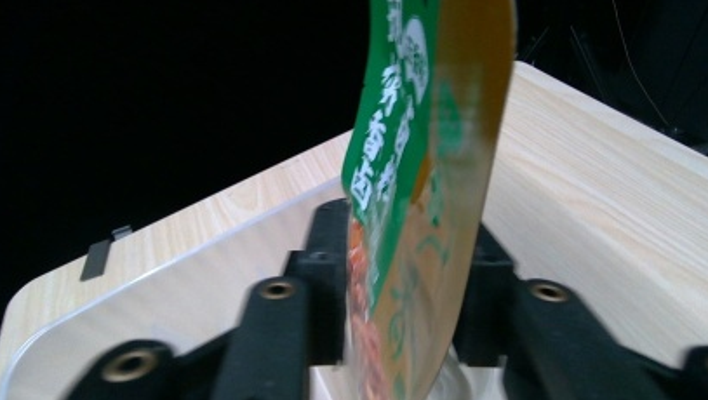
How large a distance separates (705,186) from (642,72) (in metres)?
1.051

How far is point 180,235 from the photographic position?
1.229 feet

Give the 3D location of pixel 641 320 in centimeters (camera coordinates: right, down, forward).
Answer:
(18.2, 7.7, 23.8)

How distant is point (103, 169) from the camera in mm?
757

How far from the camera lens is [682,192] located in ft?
0.963

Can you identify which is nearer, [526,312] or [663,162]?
[526,312]

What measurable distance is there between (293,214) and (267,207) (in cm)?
13.9

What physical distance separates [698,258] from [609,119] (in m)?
0.158

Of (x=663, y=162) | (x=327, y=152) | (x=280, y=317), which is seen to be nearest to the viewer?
(x=280, y=317)

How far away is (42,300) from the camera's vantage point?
0.353 metres

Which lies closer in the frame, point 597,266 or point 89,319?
point 89,319

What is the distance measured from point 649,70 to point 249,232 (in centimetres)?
130.3

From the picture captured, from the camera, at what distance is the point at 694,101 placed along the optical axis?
1.022 metres

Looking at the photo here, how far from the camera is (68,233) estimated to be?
805mm

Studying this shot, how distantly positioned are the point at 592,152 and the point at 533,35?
3.627 feet

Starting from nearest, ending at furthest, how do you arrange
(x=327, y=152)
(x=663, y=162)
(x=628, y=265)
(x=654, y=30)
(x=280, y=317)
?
1. (x=280, y=317)
2. (x=628, y=265)
3. (x=663, y=162)
4. (x=327, y=152)
5. (x=654, y=30)

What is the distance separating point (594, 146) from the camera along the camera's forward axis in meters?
0.342

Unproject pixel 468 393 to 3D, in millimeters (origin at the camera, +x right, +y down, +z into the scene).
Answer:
(68, 116, 224)

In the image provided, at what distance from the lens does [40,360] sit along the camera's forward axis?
0.208 metres

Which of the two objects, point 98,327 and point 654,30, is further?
point 654,30

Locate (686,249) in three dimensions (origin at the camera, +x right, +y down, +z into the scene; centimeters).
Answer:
(23.2, 3.5, 26.2)

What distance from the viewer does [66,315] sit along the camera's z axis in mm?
219

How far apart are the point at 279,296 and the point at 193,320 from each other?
22.1 centimetres
